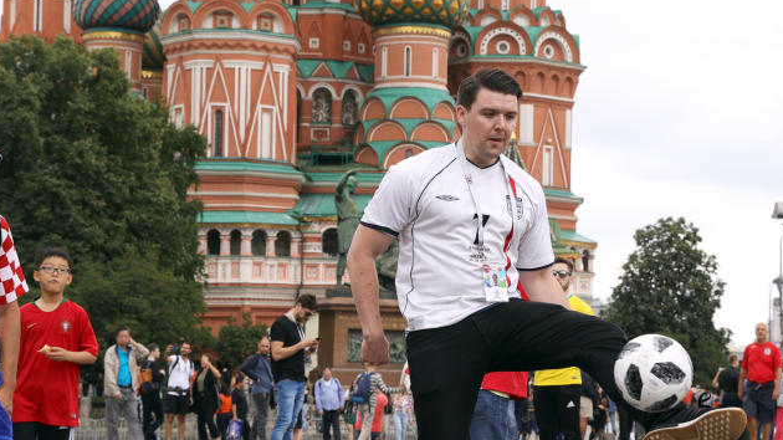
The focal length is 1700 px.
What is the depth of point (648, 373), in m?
5.617
